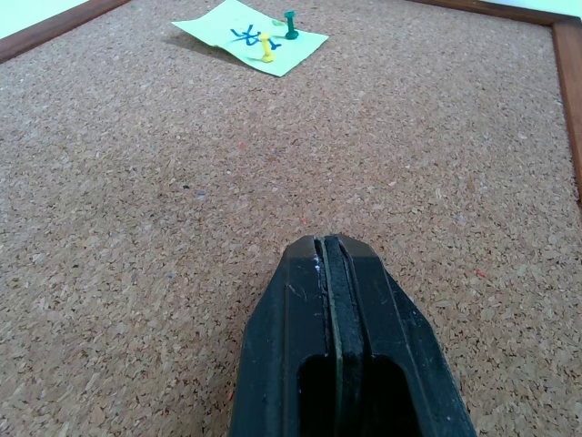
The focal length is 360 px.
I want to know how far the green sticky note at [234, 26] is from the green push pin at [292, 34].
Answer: 0.034 metres
